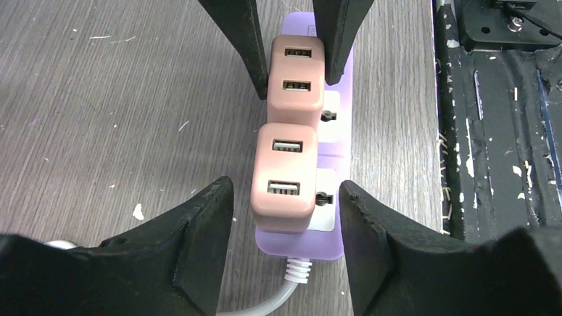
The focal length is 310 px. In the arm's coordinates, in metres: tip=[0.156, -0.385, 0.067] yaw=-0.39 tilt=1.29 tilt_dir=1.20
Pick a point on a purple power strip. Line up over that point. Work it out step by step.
Purple power strip: pixel (315, 244)
Where the gripper would land: (285, 185)
Error right in the picture ≈ 0.013 m
Error up in the picture ≈ -0.025 m
Picture right, in the arm's axes = (cos(yaw), sin(yaw)) = (cos(-0.39), sin(-0.39)) = (0.925, -0.380)
Picture up, in the arm's axes = (-sin(yaw), cos(yaw)) = (0.380, 0.925)
Move = error right × picture right + error up × picture up = 0.013 × (0.925, -0.380) + (-0.025) × (0.380, 0.925) = (0.003, -0.028) m
Goal = tip + move = (0.156, -0.385) + (0.003, -0.028) = (0.159, -0.413) m
Length of the move = √(0.003² + (-0.028)²) = 0.028 m
Lined up already (within 0.02 m)? 0.028 ≥ 0.02, so no
